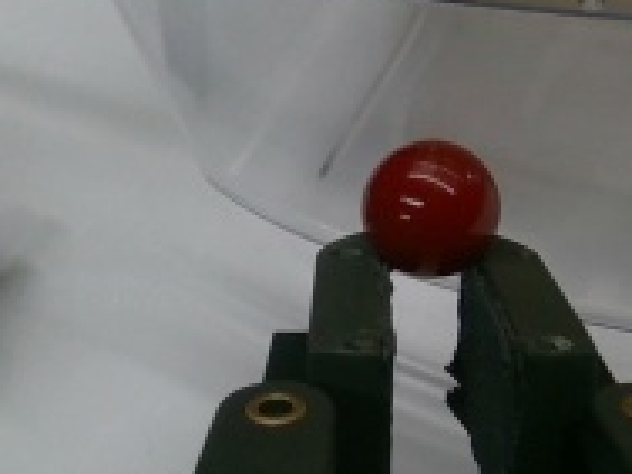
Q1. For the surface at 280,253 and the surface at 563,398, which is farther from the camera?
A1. the surface at 280,253

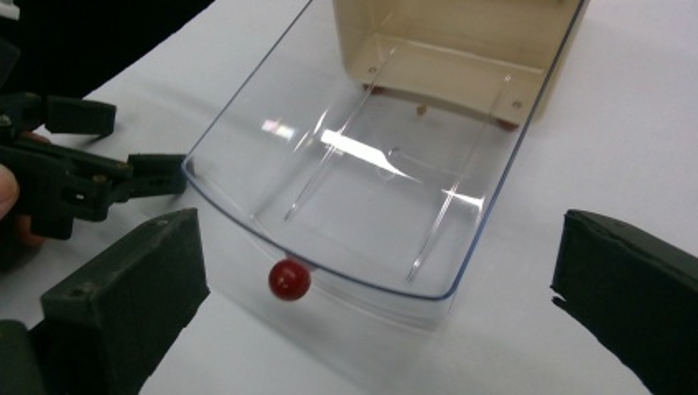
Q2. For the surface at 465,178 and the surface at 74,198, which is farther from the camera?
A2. the surface at 465,178

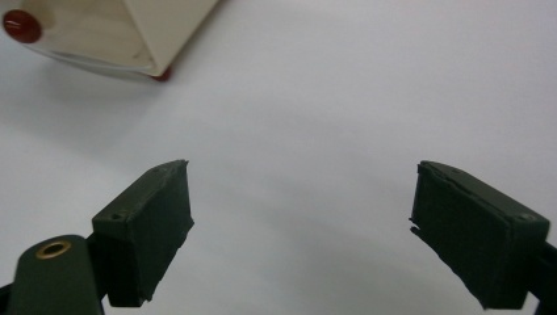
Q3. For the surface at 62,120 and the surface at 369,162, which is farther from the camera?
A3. the surface at 62,120

